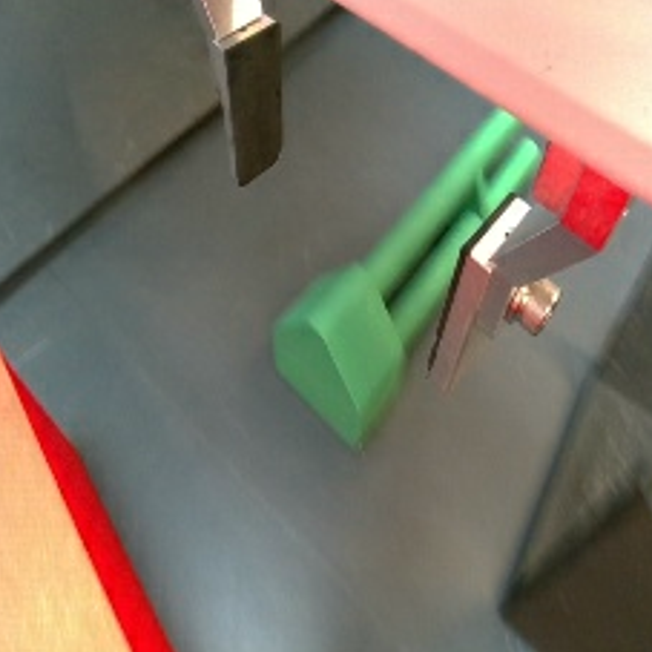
the spot at (501, 394) compared to the spot at (504, 239), nearer ... the spot at (504, 239)
the spot at (432, 107) distance from viewpoint ... 0.25 meters
estimated 3D distance, the spot at (595, 314) to the spot at (432, 107) ... 0.12 meters
Distance (the spot at (501, 394), the spot at (76, 486)) ... 0.15 meters
